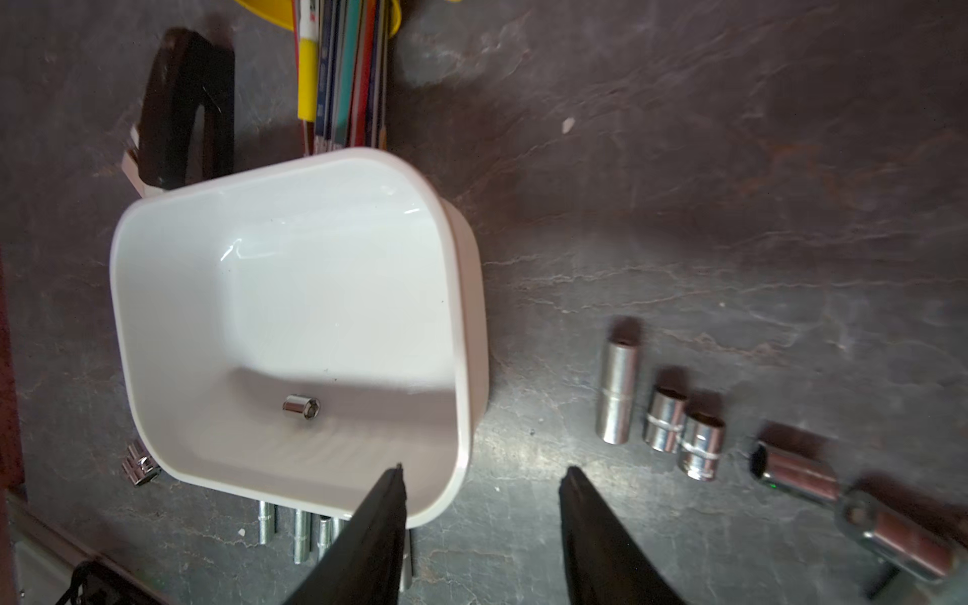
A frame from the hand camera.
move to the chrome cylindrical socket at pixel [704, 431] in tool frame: Right: 10 cm, down: 3 cm, forward: 5 cm.
